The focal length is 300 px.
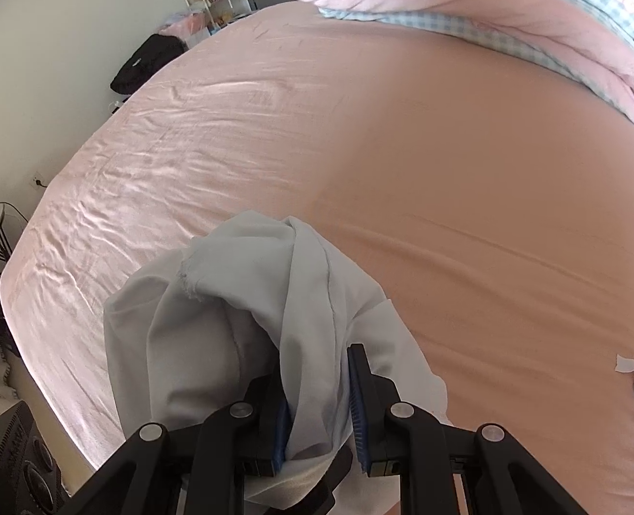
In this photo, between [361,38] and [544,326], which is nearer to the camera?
[544,326]

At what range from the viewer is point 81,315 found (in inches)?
11.43

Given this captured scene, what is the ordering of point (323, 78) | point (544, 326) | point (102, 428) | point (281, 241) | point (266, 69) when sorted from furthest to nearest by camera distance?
point (266, 69)
point (323, 78)
point (102, 428)
point (544, 326)
point (281, 241)

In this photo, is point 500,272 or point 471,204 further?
point 471,204

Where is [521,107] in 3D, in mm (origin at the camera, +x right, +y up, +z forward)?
(300, 229, 324)

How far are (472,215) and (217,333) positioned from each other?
246 millimetres

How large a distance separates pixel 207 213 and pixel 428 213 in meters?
0.237

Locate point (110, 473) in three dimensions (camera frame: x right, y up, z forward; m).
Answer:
(-0.052, -0.052, 0.045)

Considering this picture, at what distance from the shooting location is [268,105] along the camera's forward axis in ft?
1.382

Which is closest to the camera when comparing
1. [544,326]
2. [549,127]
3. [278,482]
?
[278,482]

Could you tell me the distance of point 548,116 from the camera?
0.308m

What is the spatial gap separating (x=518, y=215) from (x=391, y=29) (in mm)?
584

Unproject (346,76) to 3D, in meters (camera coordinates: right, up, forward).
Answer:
(0.047, 0.301, 0.426)

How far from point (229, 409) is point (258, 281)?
0.043 m

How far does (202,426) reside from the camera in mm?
67

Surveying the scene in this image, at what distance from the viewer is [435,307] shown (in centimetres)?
21.7

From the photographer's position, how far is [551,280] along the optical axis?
202 mm

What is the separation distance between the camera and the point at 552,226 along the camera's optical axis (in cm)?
22.6

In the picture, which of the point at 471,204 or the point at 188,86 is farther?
the point at 188,86

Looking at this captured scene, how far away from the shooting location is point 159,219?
33.7 centimetres

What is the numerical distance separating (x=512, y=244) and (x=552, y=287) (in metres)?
0.054

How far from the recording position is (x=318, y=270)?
10.6 cm

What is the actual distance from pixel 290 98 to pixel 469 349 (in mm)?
417
